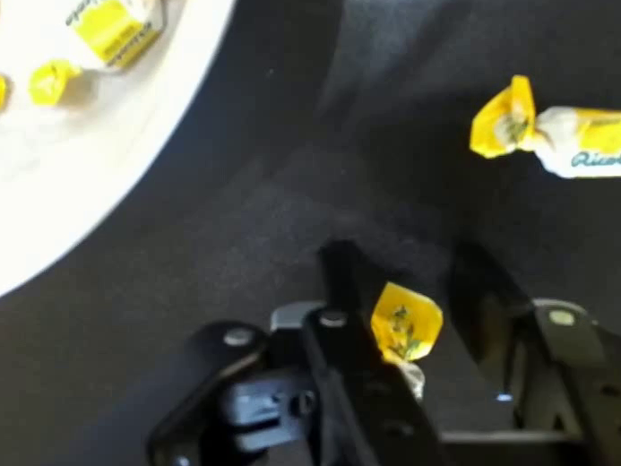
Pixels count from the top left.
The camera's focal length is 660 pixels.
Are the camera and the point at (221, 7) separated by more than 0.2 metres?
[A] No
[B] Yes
A
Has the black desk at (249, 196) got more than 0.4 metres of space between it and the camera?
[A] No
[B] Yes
A
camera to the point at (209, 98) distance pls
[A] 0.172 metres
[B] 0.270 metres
A
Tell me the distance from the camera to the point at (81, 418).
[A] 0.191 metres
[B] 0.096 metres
B
